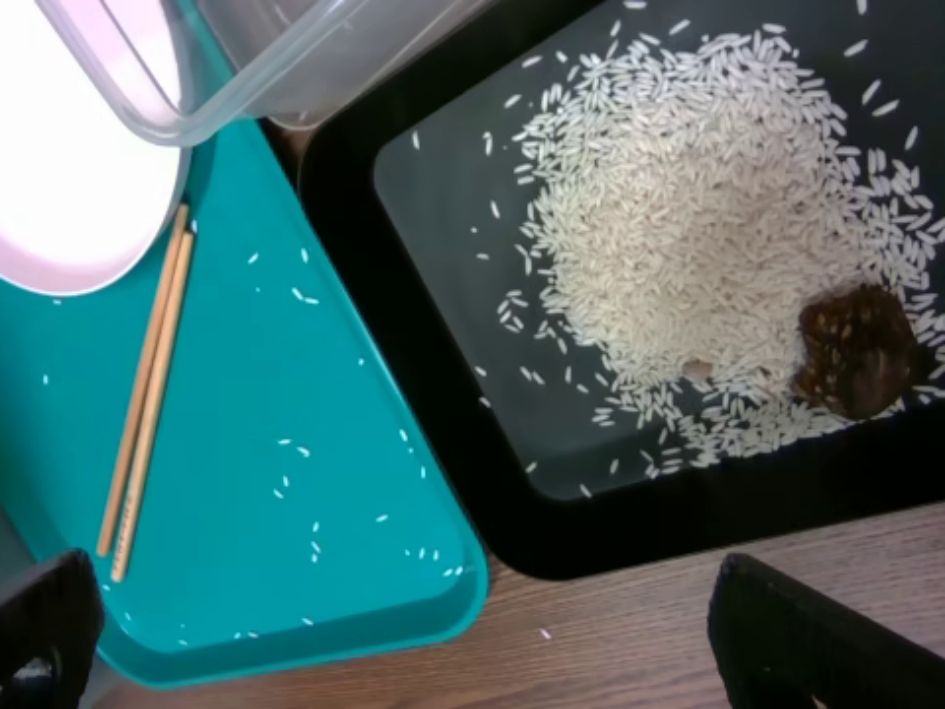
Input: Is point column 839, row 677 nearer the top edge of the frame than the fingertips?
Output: Nope.
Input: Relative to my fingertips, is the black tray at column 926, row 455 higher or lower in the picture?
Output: Higher.
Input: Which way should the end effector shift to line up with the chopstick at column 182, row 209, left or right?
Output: Left.
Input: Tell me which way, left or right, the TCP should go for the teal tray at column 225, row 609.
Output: Left.
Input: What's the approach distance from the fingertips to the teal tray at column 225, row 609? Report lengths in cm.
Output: 20.6 cm.
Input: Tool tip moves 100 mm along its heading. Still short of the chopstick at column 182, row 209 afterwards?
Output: Yep.
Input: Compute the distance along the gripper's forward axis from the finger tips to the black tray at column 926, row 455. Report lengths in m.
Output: 0.105 m.
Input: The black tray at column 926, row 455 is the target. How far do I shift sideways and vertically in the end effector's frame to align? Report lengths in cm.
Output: Right by 17.2 cm and down by 4.7 cm.
